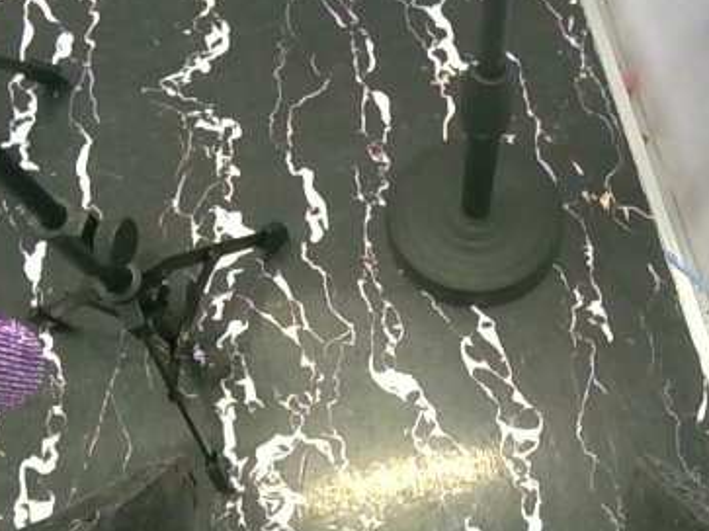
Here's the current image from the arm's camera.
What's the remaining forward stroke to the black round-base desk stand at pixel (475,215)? Around 28.3 cm.
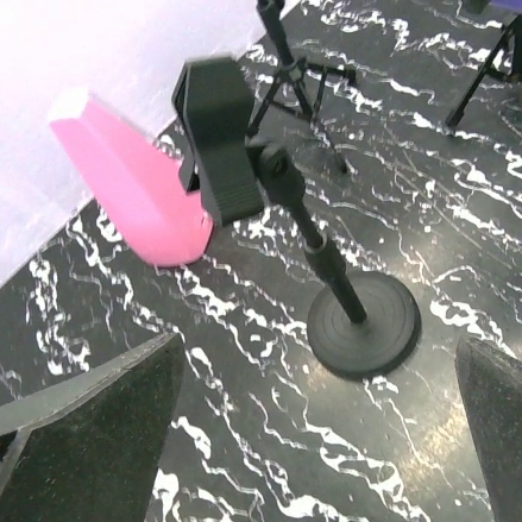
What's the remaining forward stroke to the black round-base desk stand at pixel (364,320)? Around 17.5 cm.
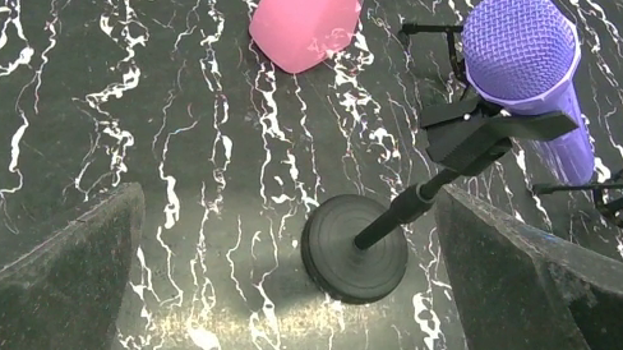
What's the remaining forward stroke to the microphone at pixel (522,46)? Around 7.7 cm.
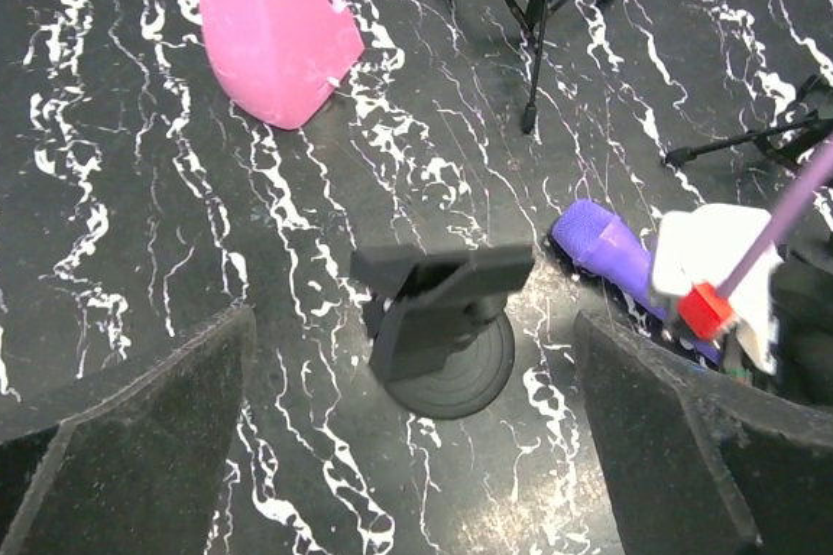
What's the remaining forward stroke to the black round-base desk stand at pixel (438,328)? Around 2.3 cm.
